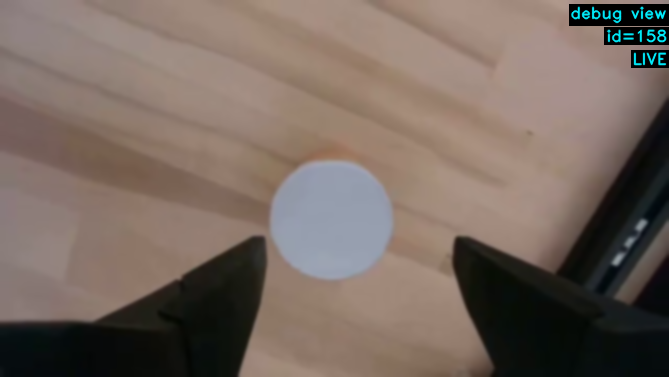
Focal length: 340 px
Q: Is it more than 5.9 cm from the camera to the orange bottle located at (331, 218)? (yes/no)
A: yes
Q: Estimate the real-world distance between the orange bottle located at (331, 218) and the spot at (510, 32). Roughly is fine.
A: approximately 14 cm
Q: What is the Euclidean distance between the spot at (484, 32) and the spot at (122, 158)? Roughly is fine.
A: approximately 20 cm
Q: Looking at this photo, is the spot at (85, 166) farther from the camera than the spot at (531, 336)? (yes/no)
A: yes
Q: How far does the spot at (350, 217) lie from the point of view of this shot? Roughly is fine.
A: approximately 12 cm
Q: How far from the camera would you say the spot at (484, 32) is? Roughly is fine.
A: approximately 17 cm
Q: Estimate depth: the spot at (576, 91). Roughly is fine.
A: approximately 18 cm
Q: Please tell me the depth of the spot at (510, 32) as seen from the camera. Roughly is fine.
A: approximately 17 cm
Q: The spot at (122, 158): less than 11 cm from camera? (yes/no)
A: no
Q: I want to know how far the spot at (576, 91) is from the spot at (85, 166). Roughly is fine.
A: approximately 27 cm
